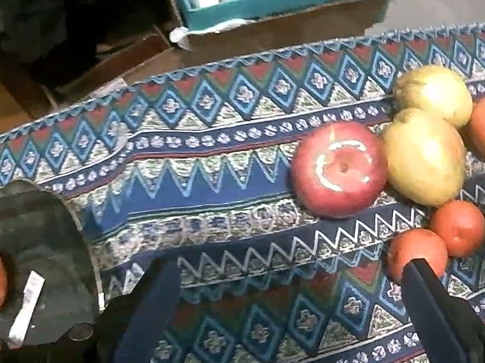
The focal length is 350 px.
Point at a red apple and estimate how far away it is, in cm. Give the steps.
Location: (340, 177)
Endpoints: (290, 174), (385, 165)
Apparent size = sqrt((385 - 290)^2 + (174 - 165)^2) = 95 px
Real size: about 6.8 cm
Depth = focal length * real size / apparent size = 350 * 6.8 / 95 = 25.1 cm
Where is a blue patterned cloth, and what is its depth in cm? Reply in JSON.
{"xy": [263, 341], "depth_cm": 22.0}
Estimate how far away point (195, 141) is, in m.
0.293
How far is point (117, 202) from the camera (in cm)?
26.5
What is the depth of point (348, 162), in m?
0.237
